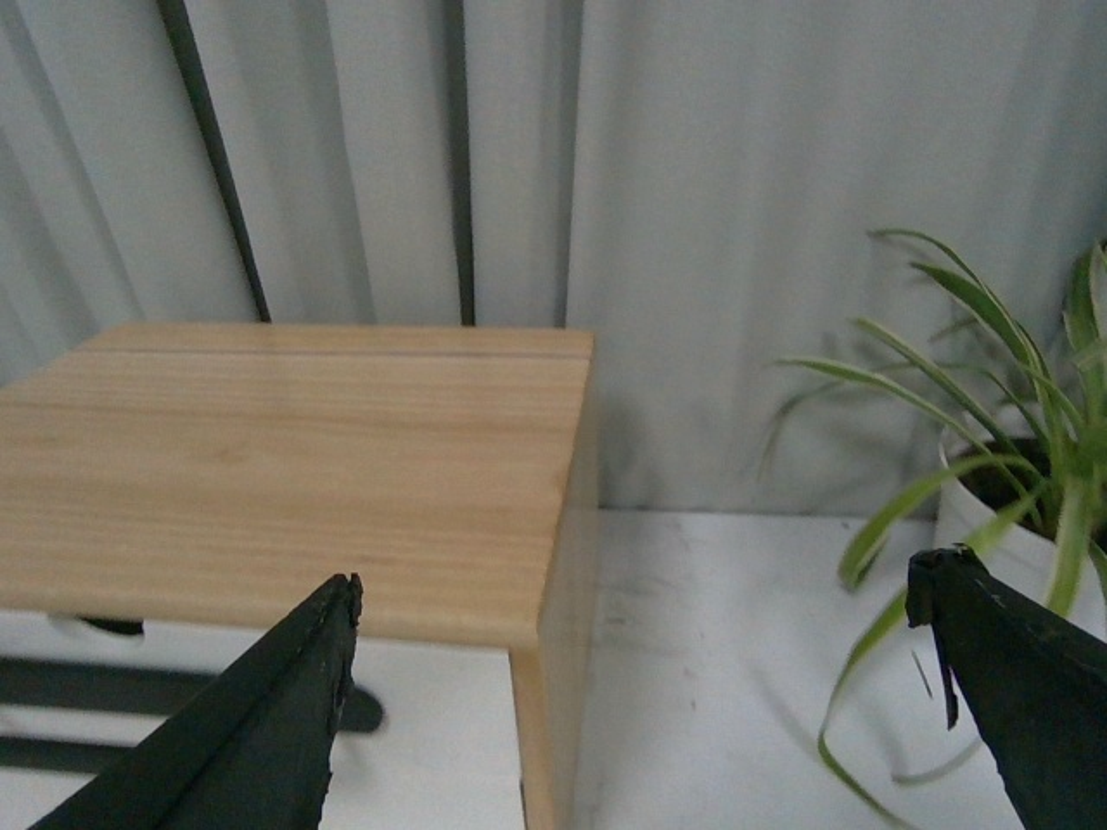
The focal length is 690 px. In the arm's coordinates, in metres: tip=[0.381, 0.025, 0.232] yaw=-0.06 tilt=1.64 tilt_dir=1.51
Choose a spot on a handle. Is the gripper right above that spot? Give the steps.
Handle: pixel (104, 685)
Going straight down, the gripper lands: below the picture
Offset right in the picture ≈ -0.191 m
Offset up in the picture ≈ 0.117 m
Picture right, in the arm's axes = (cos(yaw), sin(yaw)) = (cos(-0.06), sin(-0.06)) = (0.998, -0.060)
Picture up, in the arm's axes = (-sin(yaw), cos(yaw)) = (0.060, 0.998)
Move = offset right × picture right + offset up × picture up = -0.191 × (0.998, -0.060) + 0.117 × (0.060, 0.998) = (-0.184, 0.128) m
New position = tip + move = (0.381, 0.025) + (-0.184, 0.128) = (0.197, 0.153) m
Distance to move = √((-0.184)² + 0.128²) = 0.224 m
Lined up (within 0.02 m)? 0.224 ≥ 0.02, so no
